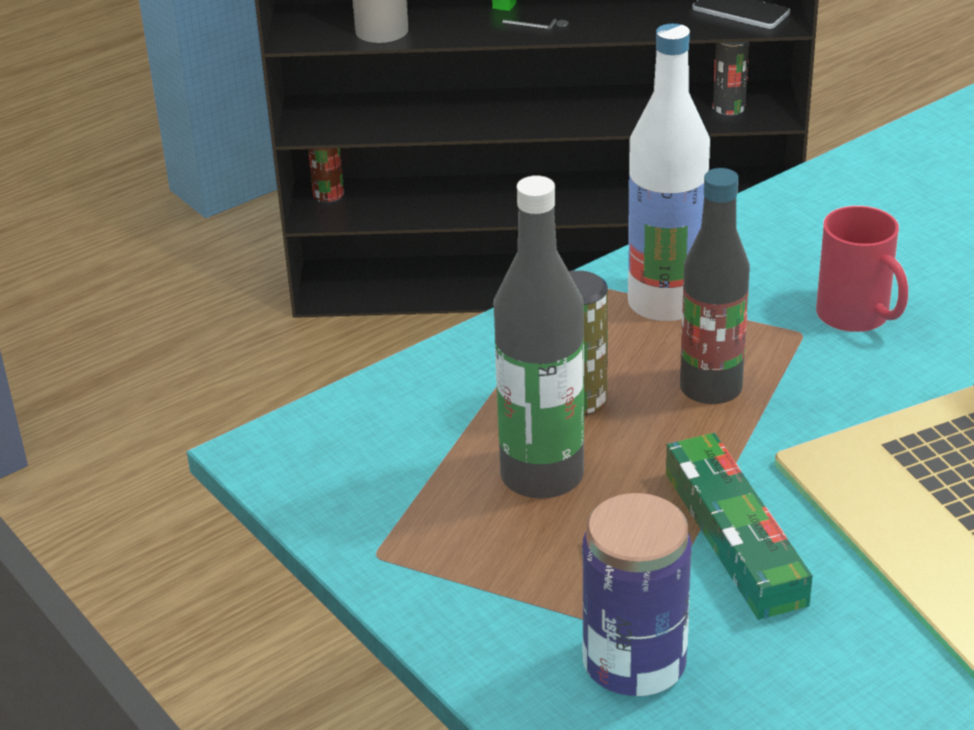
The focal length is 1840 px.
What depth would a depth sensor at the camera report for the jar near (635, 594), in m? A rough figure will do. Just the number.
1.4
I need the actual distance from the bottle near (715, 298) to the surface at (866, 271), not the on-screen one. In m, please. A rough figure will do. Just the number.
0.2
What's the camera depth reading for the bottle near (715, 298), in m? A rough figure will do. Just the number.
1.7
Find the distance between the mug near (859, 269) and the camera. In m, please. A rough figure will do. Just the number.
1.8
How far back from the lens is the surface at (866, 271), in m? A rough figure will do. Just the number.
1.8
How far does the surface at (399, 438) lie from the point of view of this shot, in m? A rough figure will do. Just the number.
1.7
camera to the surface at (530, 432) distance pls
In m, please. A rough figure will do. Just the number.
1.6
